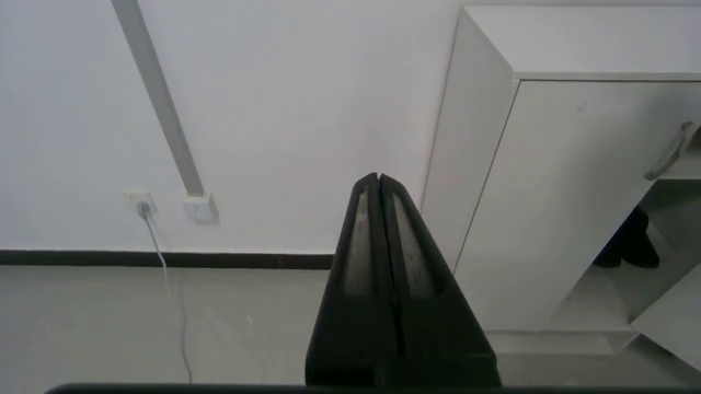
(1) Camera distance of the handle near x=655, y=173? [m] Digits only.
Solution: 0.462
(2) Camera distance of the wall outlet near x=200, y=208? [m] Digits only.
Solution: 0.846
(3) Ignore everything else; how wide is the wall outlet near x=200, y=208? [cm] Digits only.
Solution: 7.2
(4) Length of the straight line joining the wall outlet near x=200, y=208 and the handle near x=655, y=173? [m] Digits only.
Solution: 0.841
